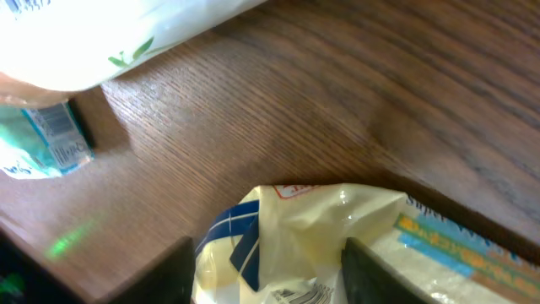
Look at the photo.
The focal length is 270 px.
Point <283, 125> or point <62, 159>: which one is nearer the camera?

point <283, 125>

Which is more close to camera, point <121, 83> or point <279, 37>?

point <279, 37>

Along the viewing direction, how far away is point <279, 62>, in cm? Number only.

9.7

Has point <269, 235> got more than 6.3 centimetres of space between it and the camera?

Yes.

